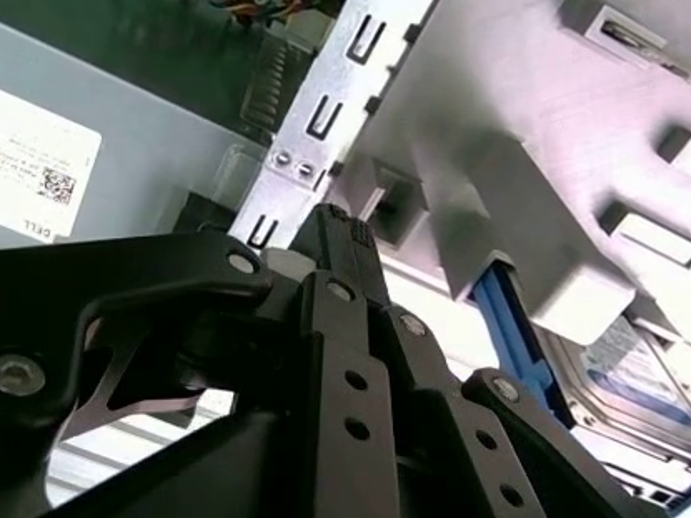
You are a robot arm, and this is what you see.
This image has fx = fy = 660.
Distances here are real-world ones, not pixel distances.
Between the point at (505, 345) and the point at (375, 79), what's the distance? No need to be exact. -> 18 cm.
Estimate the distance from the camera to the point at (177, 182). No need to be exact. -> 19 cm.
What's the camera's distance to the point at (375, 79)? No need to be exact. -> 17 cm.
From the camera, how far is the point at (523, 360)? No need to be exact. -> 29 cm.
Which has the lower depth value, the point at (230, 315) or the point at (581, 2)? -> The point at (230, 315).
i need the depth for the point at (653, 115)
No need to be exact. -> 35 cm.
